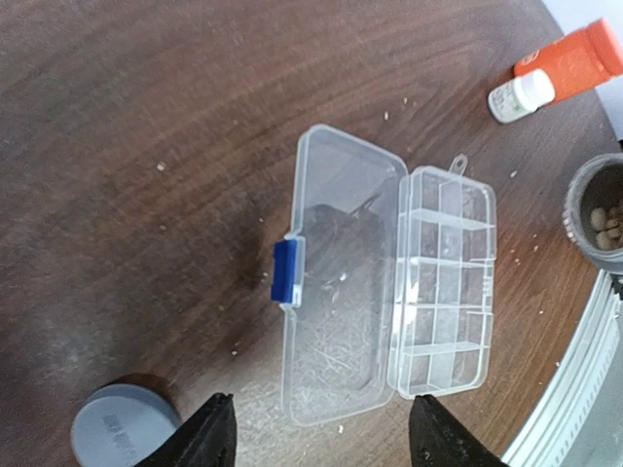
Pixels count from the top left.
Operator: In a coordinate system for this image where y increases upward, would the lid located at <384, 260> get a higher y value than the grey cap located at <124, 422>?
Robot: yes
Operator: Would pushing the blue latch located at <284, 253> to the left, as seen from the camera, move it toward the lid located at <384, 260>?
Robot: no
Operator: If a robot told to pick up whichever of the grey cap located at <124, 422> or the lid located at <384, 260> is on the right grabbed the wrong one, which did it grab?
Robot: the grey cap
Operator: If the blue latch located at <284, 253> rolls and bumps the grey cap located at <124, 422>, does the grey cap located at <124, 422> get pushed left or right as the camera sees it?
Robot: left
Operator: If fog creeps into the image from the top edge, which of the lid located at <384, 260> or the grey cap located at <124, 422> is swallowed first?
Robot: the lid
